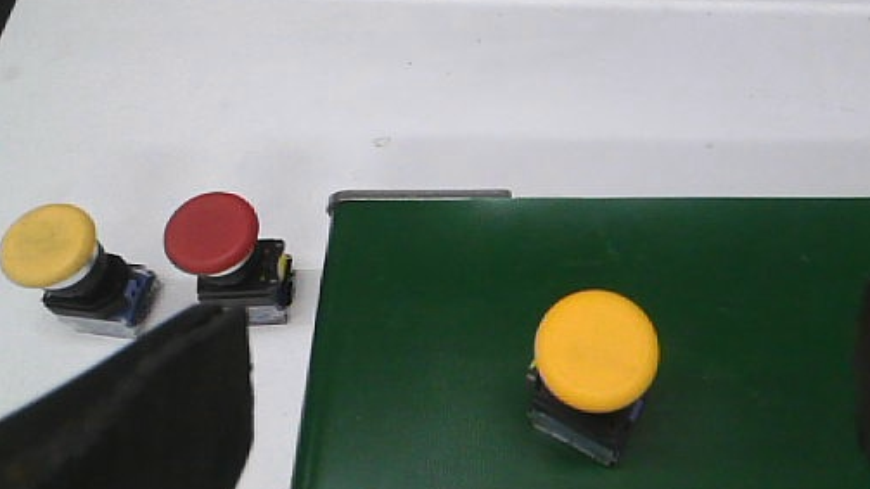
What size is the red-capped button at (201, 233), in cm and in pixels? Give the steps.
Physical size: about 3.7 cm
Opposite edges: (165, 233), (256, 233)
Size in pixels = 256 - 165 = 91 px
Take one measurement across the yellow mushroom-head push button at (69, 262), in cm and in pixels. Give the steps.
Physical size: about 7.4 cm
Opposite edges: (16, 221), (143, 319)
Size in pixels = sqrt((143 - 16)^2 + (319 - 221)^2) = 160 px
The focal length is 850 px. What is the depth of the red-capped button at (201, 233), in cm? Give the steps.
Distance from the camera = focal length * physical size / size in pixels = 850 * 3.7 / 91 = 34.6 cm
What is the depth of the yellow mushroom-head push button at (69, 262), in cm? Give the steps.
Distance from the camera = focal length * physical size / size in pixels = 850 * 7.4 / 160 = 39.3 cm
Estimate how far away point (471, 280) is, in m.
0.350
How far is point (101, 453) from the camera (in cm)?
7.0
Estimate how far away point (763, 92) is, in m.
0.485
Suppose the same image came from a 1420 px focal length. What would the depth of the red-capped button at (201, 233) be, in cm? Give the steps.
Distance from the camera = focal length * physical size / size in pixels = 1420 * 3.7 / 91 = 57.7 cm
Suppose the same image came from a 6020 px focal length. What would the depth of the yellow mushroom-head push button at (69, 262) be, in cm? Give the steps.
Distance from the camera = focal length * physical size / size in pixels = 6020 * 7.4 / 160 = 278.4 cm
